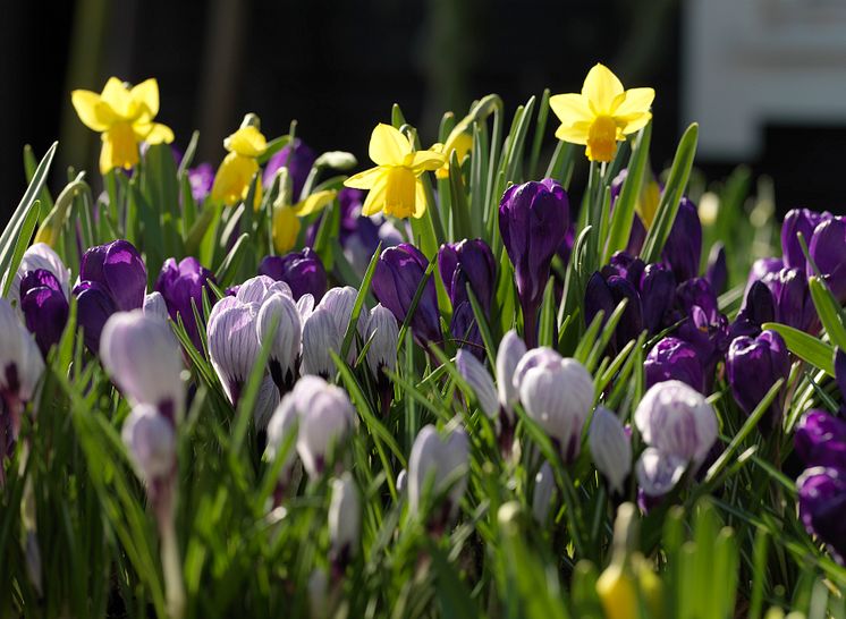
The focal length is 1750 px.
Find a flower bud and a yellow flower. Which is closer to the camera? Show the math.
Flower bud: pixel (144, 362), depth ≈ 69.3 cm
Yellow flower: pixel (601, 113), depth ≈ 95.9 cm
Comparison: 69.3 < 95.9
Answer: flower bud
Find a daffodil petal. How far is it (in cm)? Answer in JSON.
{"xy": [601, 88], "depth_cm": 96.0}
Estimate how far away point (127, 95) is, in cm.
108.9
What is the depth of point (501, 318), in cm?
95.0
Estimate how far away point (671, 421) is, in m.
0.745
